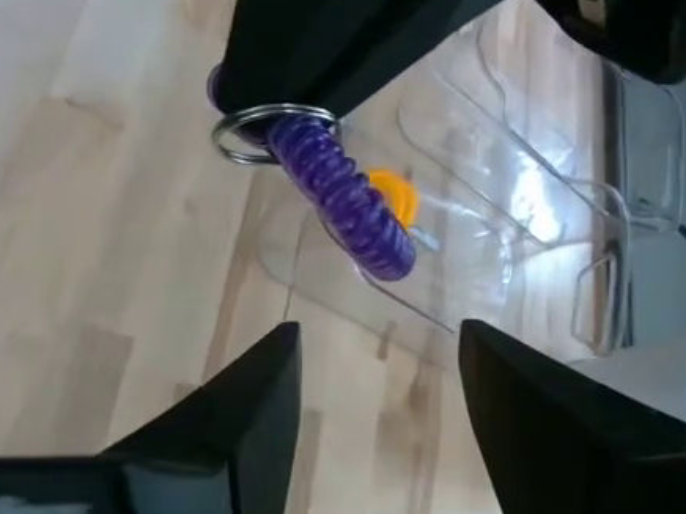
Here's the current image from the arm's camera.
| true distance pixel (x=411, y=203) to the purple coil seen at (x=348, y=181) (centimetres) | 33.2 |
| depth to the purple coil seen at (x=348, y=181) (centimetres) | 8.3 |
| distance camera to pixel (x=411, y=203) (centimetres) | 40.9 |
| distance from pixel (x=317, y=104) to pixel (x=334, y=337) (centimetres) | 28.4 |
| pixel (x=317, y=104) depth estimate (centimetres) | 9.0 |
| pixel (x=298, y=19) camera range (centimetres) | 8.1 |
